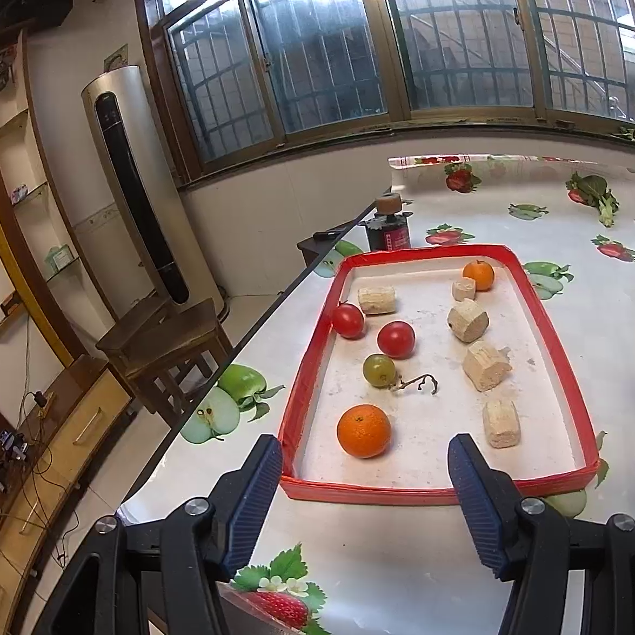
The real width of the green fruit is roughly 0.027 m.
The distance from the table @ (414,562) to the small dark red jar @ (389,230) is 0.375 m.
Straight-line distance, the wooden stool @ (165,346) to the tall air conditioner @ (133,184): 1.037 m.
Out of the table and the tall air conditioner, closest to the camera is the table.
